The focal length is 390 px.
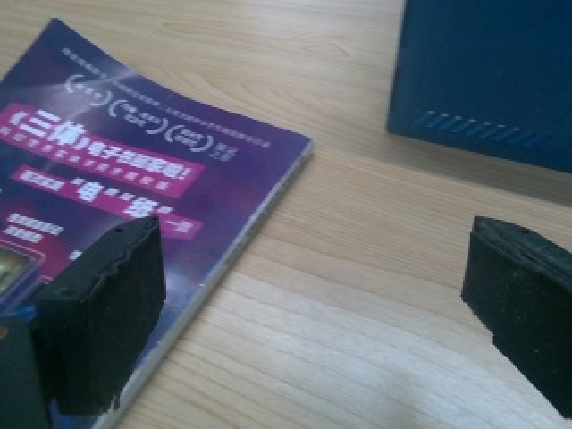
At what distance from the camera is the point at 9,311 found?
0.160 meters

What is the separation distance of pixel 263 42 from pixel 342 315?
21.1cm

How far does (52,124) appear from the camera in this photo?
0.723 feet

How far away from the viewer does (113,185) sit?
0.646ft

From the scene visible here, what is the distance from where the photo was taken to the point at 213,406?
0.139 metres

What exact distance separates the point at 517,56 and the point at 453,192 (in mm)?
63

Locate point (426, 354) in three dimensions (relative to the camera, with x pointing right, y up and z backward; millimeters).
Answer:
(52, -52, -144)

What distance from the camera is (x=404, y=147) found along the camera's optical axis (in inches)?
8.17

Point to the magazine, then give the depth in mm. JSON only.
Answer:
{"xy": [99, 170], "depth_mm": 203}

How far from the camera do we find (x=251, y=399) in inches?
5.49

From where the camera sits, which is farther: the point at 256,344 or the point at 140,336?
the point at 256,344

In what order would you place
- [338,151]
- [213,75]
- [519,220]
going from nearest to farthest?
1. [519,220]
2. [338,151]
3. [213,75]

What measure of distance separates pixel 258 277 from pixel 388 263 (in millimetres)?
57

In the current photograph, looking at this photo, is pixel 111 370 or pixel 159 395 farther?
pixel 159 395

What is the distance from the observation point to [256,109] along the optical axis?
9.33 inches

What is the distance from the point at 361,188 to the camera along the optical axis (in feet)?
0.635

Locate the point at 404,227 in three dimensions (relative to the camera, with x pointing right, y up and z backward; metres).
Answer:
(0.054, -0.006, -0.178)

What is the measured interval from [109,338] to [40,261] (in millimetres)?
131
